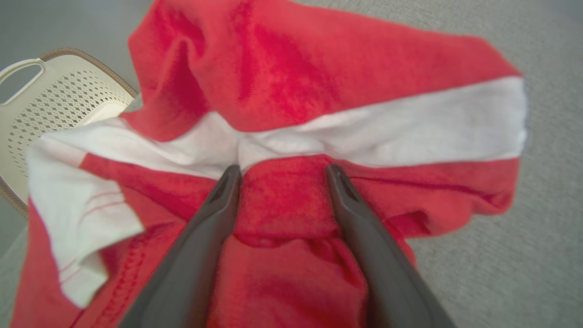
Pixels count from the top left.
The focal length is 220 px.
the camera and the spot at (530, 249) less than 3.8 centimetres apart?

No

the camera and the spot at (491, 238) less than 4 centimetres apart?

No

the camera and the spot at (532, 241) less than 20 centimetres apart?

Yes

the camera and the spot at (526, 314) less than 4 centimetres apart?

No

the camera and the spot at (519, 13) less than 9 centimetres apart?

No

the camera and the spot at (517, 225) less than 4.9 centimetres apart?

No

